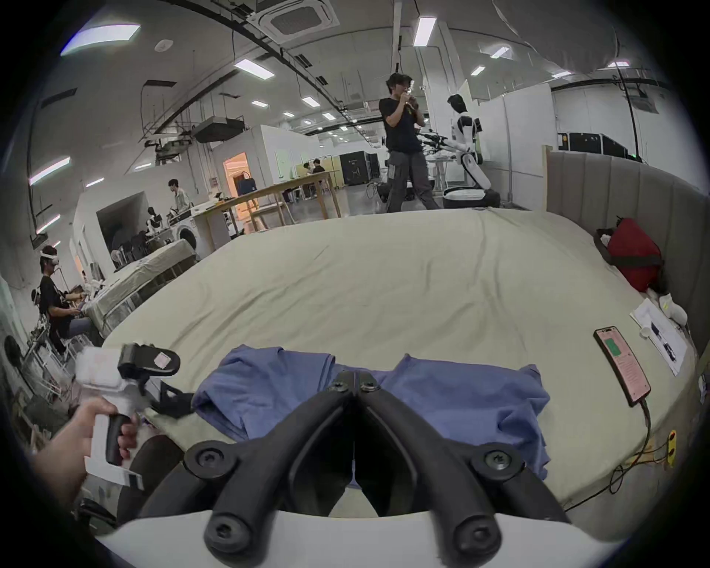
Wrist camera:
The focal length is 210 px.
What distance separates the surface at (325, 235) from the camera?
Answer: 0.88 m.
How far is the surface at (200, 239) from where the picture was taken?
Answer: 2.21 m.
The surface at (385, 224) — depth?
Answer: 0.87 m.
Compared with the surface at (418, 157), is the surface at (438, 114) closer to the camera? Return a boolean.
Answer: False
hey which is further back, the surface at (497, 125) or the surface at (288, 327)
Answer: The surface at (497, 125).
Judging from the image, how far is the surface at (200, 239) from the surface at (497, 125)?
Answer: 4.63 m.
